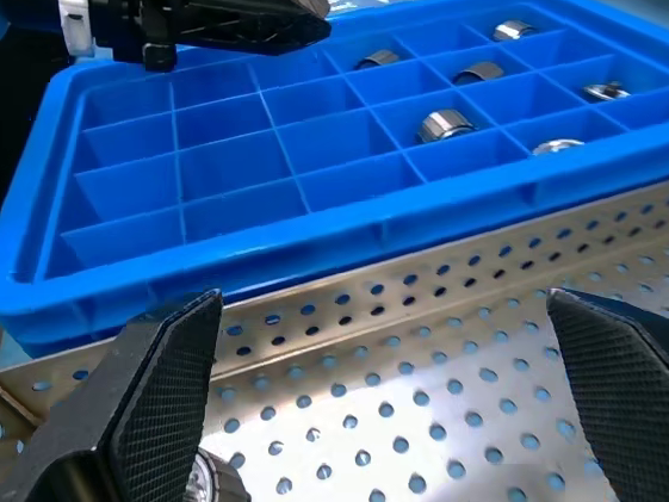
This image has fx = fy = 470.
Measured from the camera, the spot at pixel (625, 335) is 3.0 inches away.
Judging by eye, the spot at pixel (594, 110) is 10.2 inches from the camera.
Between the spot at pixel (317, 403) and the spot at pixel (640, 318), the one that lies farther from the camera is the spot at pixel (317, 403).
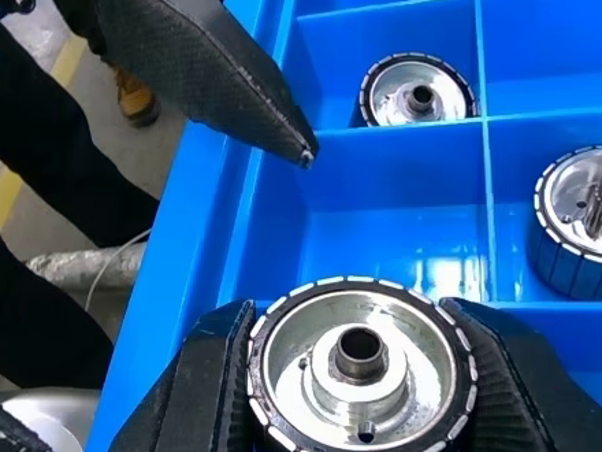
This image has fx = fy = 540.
Measured from the camera, the spot at pixel (386, 233) is 6.4 inches away.
Judging by eye, the spot at pixel (158, 426) is 2.5 inches from the camera.
Between the spot at pixel (215, 414) and the spot at pixel (159, 247), the one that lies farther from the camera is the spot at pixel (159, 247).
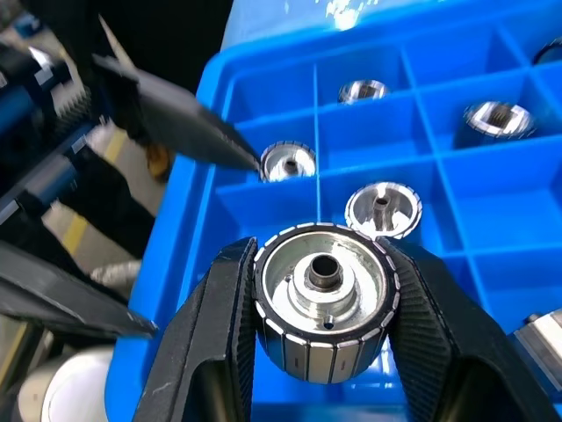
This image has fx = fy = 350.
Measured from the camera, the spot at pixel (421, 134) is 7.2 inches away.
Judging by eye, the spot at pixel (170, 338) is 2.5 inches from the camera.
Between the spot at pixel (20, 53) and the spot at pixel (313, 350), the one that lies farther from the camera is the spot at pixel (20, 53).
